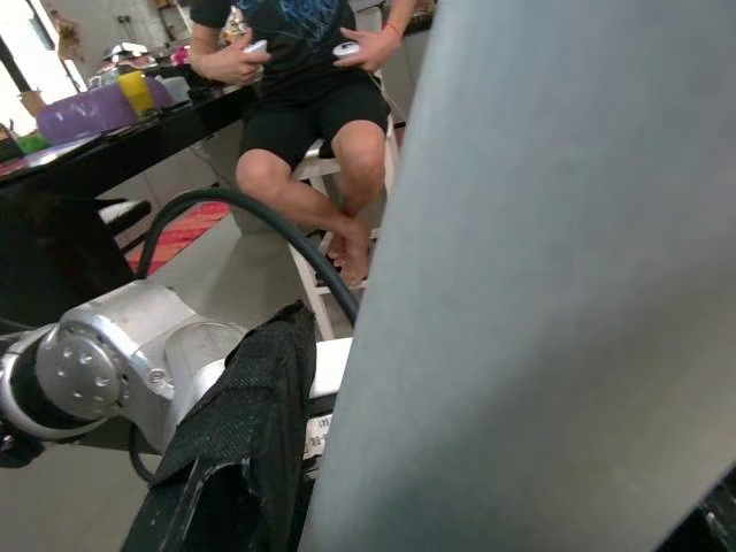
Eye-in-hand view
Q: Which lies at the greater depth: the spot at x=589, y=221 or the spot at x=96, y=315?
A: spot at x=96, y=315
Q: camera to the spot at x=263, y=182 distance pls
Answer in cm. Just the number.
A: 113.1
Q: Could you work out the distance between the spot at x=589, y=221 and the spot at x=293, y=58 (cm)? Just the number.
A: 129.7
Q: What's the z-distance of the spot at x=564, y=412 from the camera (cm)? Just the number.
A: 5.6
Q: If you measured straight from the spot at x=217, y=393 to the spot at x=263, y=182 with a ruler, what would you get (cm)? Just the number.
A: 111.0
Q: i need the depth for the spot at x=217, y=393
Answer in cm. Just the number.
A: 7.1
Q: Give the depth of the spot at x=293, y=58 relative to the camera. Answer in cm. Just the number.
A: 120.0
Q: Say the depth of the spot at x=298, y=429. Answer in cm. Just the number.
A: 7.9
